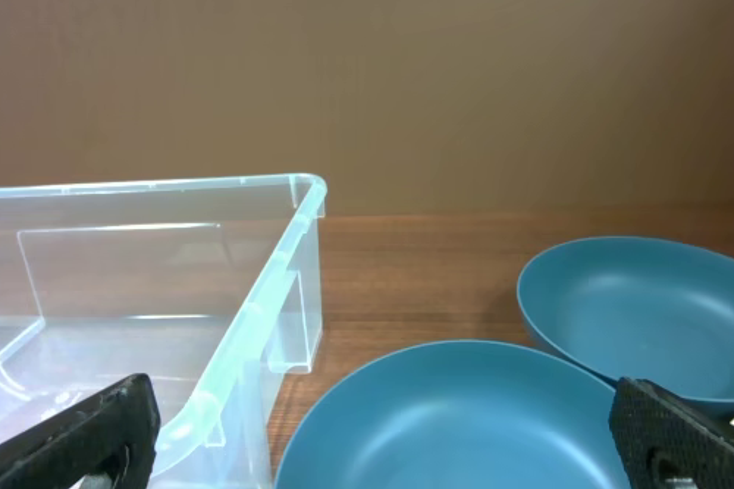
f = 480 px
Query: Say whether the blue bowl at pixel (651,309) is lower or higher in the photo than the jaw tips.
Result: Higher.
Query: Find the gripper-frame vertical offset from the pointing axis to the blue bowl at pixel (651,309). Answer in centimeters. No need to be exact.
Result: 16 centimeters down.
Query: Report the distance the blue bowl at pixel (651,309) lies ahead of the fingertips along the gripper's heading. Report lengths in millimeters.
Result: About 268 millimeters.
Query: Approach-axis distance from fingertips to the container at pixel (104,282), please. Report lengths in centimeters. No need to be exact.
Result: About 29 centimeters.
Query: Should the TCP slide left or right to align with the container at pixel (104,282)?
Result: Left.
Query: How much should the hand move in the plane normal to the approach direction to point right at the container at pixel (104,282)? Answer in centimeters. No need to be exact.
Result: 27 centimeters to the left, 15 centimeters down.
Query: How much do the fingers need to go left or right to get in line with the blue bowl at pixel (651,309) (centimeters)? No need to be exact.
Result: 22 centimeters to the right.
